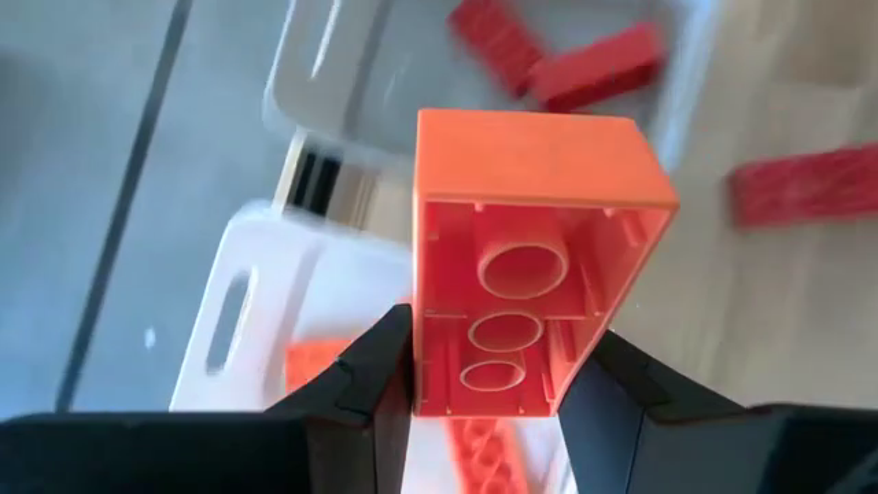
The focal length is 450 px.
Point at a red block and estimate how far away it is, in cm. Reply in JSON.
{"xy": [611, 67], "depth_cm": 22.2}
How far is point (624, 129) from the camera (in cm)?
7.5
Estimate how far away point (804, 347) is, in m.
0.215
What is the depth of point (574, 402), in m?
0.084
